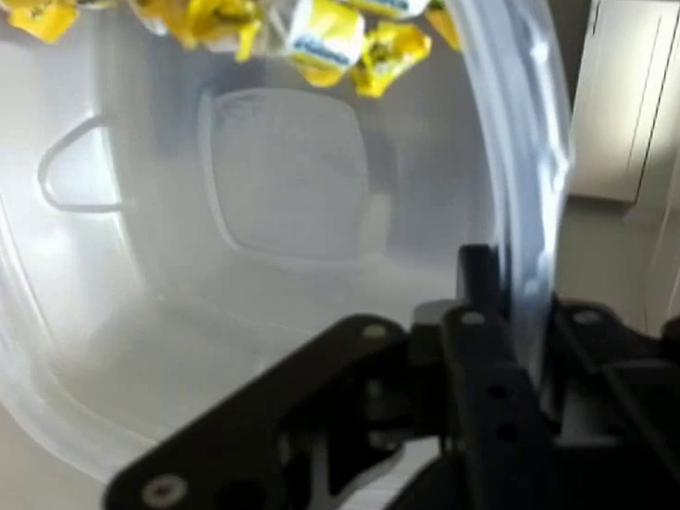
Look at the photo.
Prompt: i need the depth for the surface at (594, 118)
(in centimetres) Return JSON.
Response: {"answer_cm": 339.0}

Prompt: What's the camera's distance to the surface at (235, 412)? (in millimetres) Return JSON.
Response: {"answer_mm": 106}

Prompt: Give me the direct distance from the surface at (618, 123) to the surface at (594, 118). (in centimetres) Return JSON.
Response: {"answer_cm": 12.1}

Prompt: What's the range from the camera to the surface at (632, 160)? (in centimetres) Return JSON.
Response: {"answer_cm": 338.8}

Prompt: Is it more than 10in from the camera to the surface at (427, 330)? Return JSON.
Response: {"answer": false}

